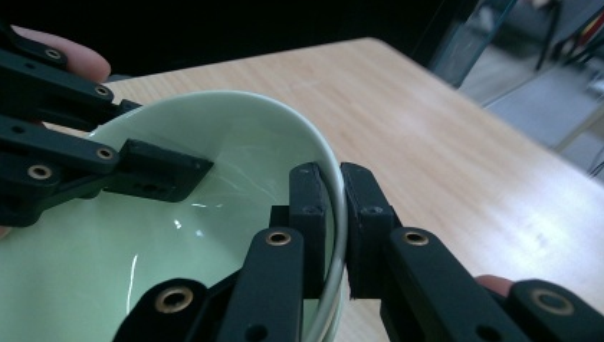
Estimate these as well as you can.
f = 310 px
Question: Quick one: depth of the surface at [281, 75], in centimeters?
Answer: 37.9 cm.

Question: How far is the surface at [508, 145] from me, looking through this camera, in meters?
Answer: 0.387 m.

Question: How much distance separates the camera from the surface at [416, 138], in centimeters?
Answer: 35.1 cm.

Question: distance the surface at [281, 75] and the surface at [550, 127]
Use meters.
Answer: 2.217 m.

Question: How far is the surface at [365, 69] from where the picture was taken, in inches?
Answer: 17.4 in.

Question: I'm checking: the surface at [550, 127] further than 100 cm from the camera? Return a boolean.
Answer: True

